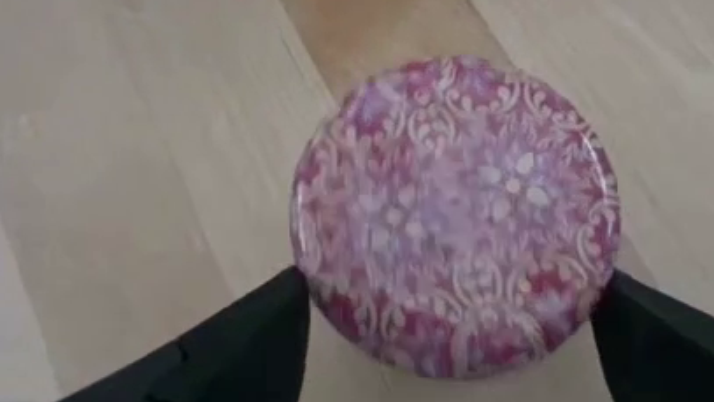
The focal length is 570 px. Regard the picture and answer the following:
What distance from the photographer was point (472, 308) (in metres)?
0.092

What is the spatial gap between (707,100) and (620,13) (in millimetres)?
34

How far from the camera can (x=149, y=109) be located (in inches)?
6.37

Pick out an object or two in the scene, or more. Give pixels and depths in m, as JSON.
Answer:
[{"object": "pink patterned round tin", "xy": [453, 213], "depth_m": 0.095}, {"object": "round wall", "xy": [306, 237], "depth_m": 0.100}]

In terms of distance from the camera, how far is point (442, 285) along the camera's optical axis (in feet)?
0.305

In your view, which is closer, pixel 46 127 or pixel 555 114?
pixel 555 114

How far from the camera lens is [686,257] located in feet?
0.435

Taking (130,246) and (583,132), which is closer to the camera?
(583,132)

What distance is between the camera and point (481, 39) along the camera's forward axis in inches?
6.12

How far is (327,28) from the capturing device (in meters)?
0.162

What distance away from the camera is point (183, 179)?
0.508 feet

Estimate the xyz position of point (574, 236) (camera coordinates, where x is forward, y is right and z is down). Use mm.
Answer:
(93, 37, 6)

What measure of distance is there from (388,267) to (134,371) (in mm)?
41

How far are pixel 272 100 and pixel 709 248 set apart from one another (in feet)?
0.388

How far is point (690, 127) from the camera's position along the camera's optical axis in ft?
0.463

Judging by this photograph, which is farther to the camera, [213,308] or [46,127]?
[46,127]

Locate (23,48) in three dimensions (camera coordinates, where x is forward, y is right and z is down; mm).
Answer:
(173, -96, -44)

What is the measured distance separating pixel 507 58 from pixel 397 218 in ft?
0.258
